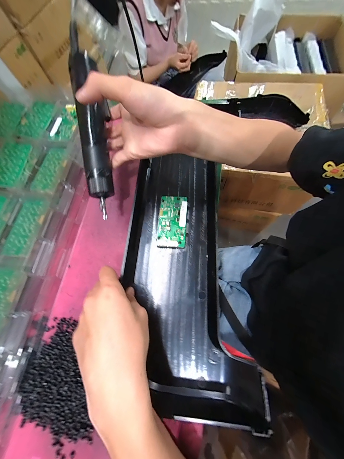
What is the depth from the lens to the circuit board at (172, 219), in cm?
29.4
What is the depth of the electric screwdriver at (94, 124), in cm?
23.1
